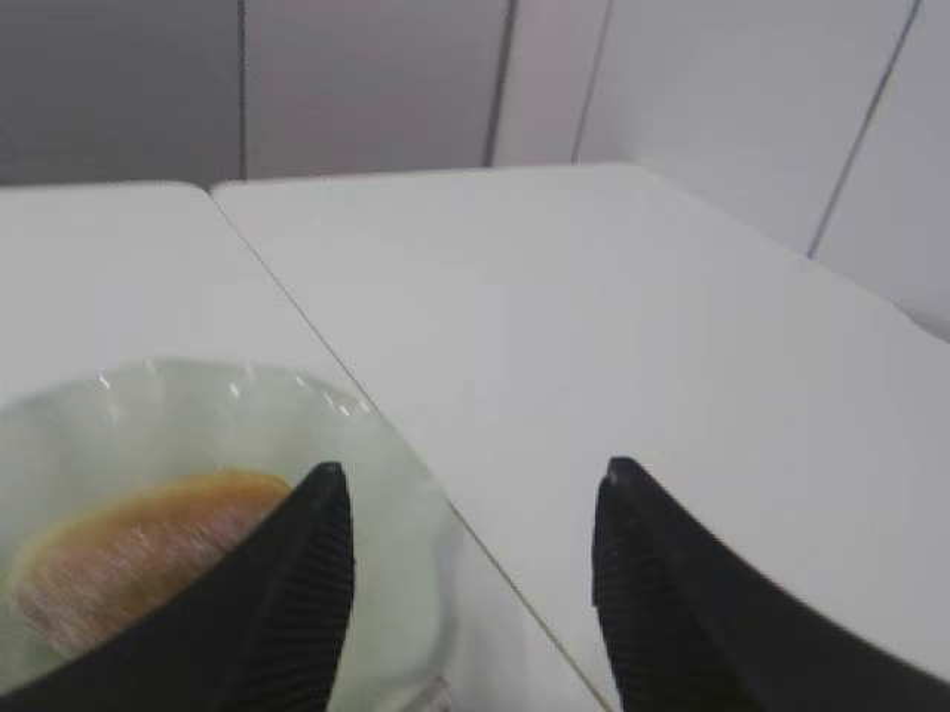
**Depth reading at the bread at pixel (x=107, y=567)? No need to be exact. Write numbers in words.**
twenty-seven centimetres

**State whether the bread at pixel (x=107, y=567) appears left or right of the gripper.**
left

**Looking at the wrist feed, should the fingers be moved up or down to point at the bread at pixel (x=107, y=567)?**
down

